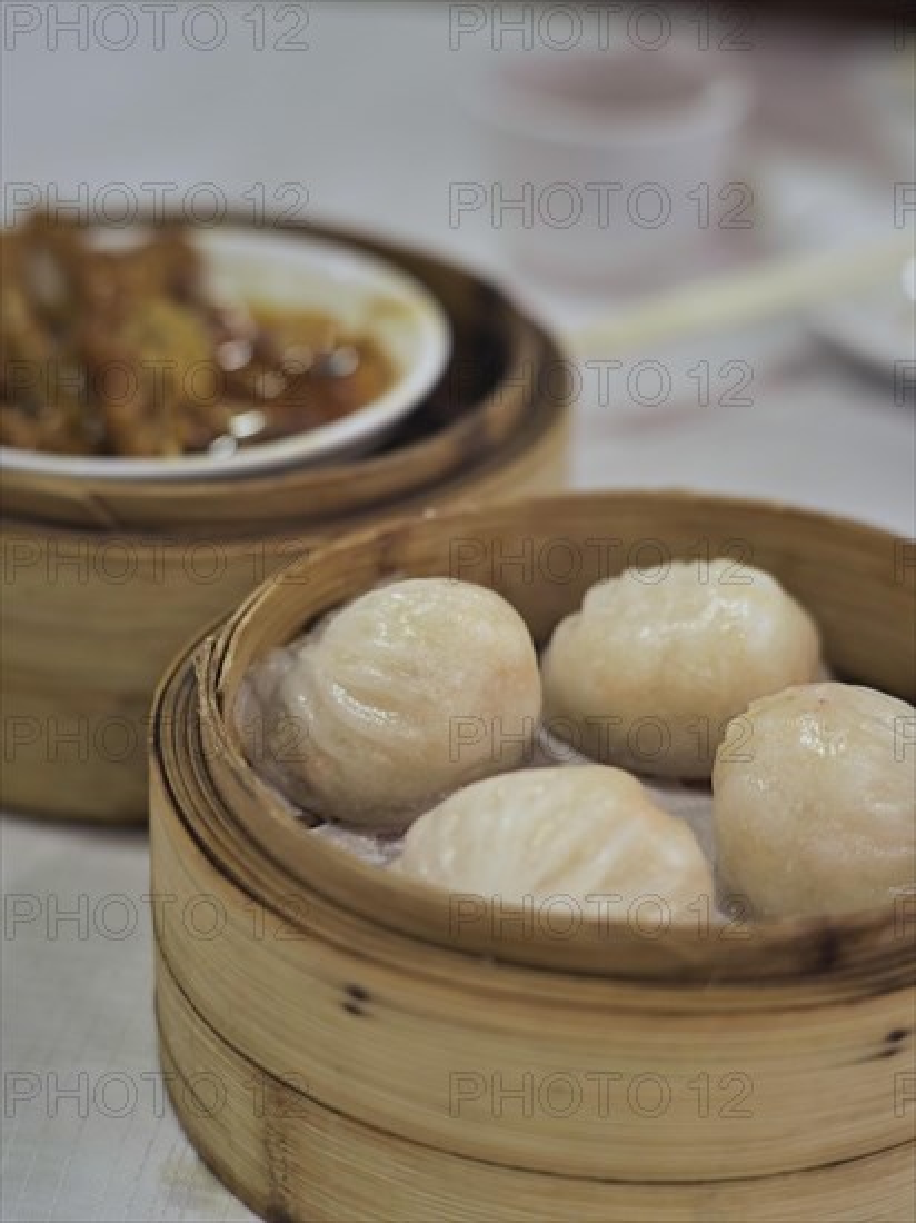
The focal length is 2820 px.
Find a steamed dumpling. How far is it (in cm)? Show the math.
Location: (559, 843)
Edges: (407, 832), (701, 852)
Span in the image = √((701 - 407)² + (852 - 832)²) = 295 px
Actual span ≈ 5.0 cm
Distance = focal length · actual span / span in the image = 2820 · 5.0 / 295 = 47.8 cm
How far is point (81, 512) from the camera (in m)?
0.594
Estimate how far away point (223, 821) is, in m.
0.482
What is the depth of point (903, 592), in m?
0.548
